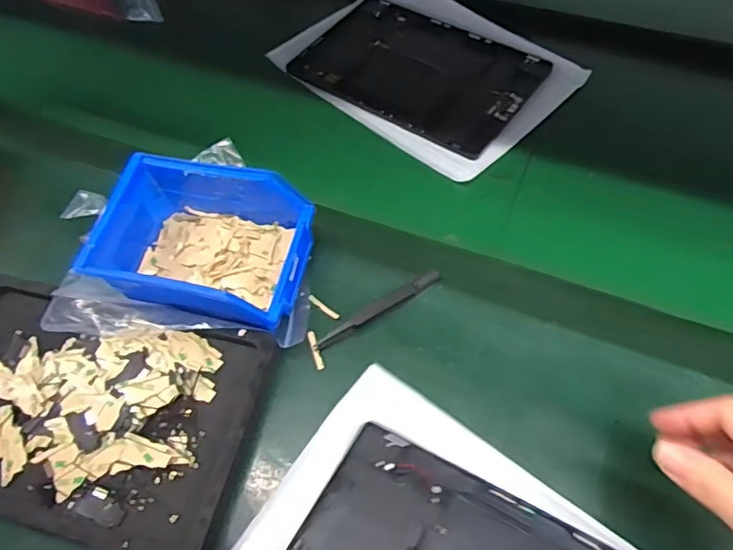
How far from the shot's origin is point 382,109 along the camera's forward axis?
0.557m

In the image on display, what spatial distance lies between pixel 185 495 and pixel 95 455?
0.073 m

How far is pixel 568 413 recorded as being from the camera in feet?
1.184

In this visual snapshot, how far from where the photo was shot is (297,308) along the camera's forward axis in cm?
42.6

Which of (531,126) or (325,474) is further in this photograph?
(531,126)

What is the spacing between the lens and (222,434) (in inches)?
14.20

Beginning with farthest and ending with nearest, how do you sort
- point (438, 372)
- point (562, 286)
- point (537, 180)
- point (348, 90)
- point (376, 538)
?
point (348, 90), point (537, 180), point (562, 286), point (438, 372), point (376, 538)

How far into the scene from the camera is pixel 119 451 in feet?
1.204

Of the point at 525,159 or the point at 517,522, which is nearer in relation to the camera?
the point at 517,522

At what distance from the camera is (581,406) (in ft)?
1.184

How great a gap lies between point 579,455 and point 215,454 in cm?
23.9

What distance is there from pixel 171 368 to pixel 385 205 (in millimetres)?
214

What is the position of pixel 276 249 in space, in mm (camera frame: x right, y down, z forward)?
(-74, -21, 442)

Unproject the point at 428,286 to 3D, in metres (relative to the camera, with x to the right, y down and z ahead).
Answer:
(0.048, 0.009, 0.419)

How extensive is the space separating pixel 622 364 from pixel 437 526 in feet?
0.574

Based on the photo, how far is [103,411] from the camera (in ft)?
1.249

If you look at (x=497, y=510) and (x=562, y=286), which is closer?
(x=497, y=510)

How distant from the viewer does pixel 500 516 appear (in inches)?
12.31

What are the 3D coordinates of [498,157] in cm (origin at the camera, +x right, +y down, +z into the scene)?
(12.4, -11.0, 50.3)

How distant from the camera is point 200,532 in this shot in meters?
0.329

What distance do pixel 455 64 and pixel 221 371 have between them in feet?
1.342

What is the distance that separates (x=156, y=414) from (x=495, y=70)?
1.540 feet

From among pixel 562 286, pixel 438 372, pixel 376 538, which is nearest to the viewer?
pixel 376 538
